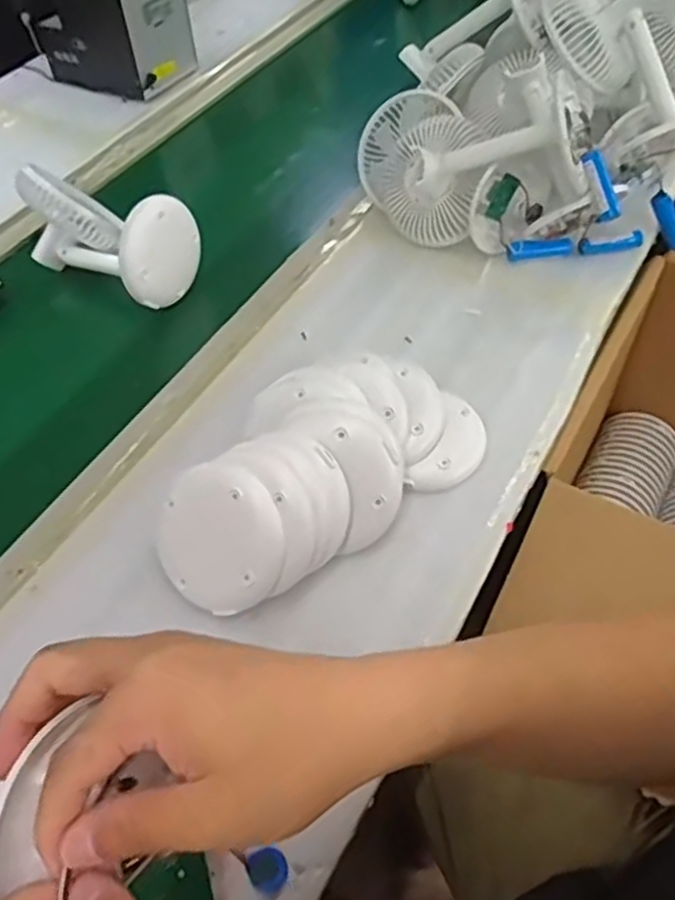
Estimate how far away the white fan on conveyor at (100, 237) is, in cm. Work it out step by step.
Edges: (16, 191), (200, 232)
Actual size ≈ 20.1 cm
Size in the image = √((200 − 16)² + (232 − 191)²) = 189 px
Focal length ≈ 700 px
Distance = focal length × actual size / size in the image = 700 × 20.1 / 189 = 74.4 cm
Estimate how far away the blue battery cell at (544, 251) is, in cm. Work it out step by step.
Edges: (506, 252), (574, 245)
Actual size ≈ 7.5 cm
Size in the image = √((574 − 506)² + (252 − 245)²) = 68 px
Distance = focal length × actual size / size in the image = 700 × 7.5 / 68 = 77.2 cm
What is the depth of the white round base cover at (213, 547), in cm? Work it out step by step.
Edges: (220, 458), (220, 616)
Actual size ≈ 11.5 cm
Size in the image = 616 − 458 = 158 px
Distance = focal length × actual size / size in the image = 700 × 11.5 / 158 = 50.9 cm
